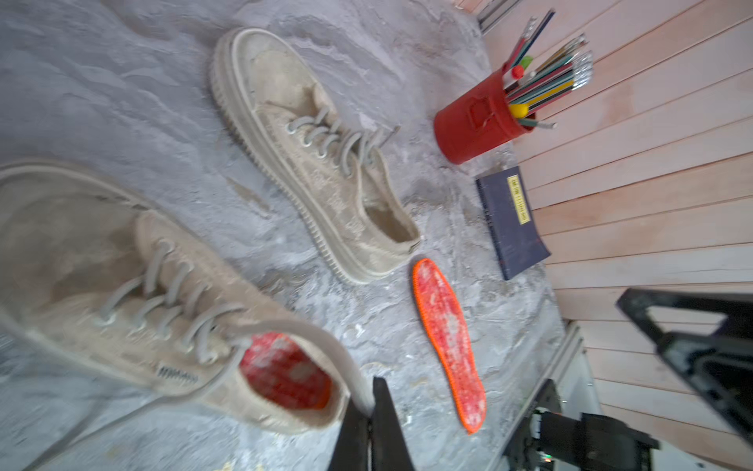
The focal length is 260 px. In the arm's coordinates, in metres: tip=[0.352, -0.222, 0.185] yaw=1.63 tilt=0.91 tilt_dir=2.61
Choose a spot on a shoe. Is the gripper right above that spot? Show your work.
Shoe: pixel (325, 164)
Spot straight below the gripper: (256, 344)
Gap right in the picture ≈ 0.029 m
Gap up in the picture ≈ 0.142 m
Picture right, in the arm's axes = (cos(yaw), sin(yaw)) = (cos(1.63), sin(1.63)) = (-0.059, 0.998)
Picture up, in the arm's axes = (-sin(yaw), cos(yaw)) = (-0.998, -0.059)
Move = gap right · picture right + gap up · picture up = 0.029 · (-0.059, 0.998) + 0.142 · (-0.998, -0.059) = (-0.143, 0.021) m
Goal = tip + move = (0.352, -0.222) + (-0.143, 0.021) = (0.209, -0.201) m
Distance to move = √((-0.143)² + 0.021²) = 0.145 m
Lined up (within 0.02 m)? 0.145 ≥ 0.02, so no
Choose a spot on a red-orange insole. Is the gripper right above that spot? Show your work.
Red-orange insole: pixel (437, 303)
Spot straight below the gripper: (256, 344)
Gap right in the picture ≈ 0.227 m
Gap up in the picture ≈ 0.035 m
Picture right, in the arm's axes = (cos(yaw), sin(yaw)) = (cos(1.63), sin(1.63)) = (-0.059, 0.998)
Picture up, in the arm's axes = (-sin(yaw), cos(yaw)) = (-0.998, -0.059)
Move = gap right · picture right + gap up · picture up = 0.227 · (-0.059, 0.998) + 0.035 · (-0.998, -0.059) = (-0.048, 0.224) m
Goal = tip + move = (0.352, -0.222) + (-0.048, 0.224) = (0.304, 0.002) m
Distance to move = √((-0.048)² + 0.224²) = 0.229 m
Lined up (within 0.02 m)? 0.229 ≥ 0.02, so no
